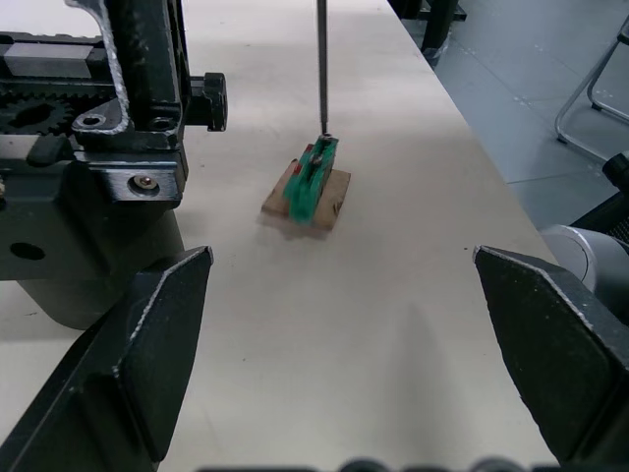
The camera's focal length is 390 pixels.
Between the small green block at column 314, row 181 and the surface at column 28, row 38, what's closest to the camera? -> the surface at column 28, row 38
In three-dimensional space, how far apart are the small green block at column 314, row 181 and the surface at column 28, row 38, in cm? -> 9.1 centimetres
How far away does the surface at column 471, row 212 sit from the point where this was shot, in cm? -> 16.3 centimetres
How much is the distance from the surface at column 26, row 364 to the surface at column 437, row 122, in cm? -> 20.1 centimetres
Do you think the surface at column 26, row 364 or the surface at column 94, row 212 is closer to the camera? -> the surface at column 94, row 212
